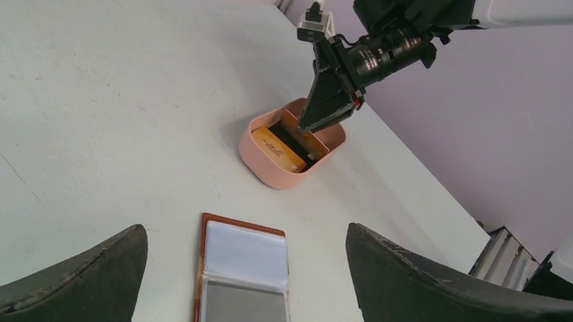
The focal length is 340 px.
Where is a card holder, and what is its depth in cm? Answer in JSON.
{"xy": [242, 310], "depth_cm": 32.5}
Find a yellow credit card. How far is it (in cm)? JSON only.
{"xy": [281, 154], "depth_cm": 47.7}
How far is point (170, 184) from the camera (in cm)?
38.8
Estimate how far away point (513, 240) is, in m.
0.667
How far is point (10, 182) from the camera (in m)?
0.311
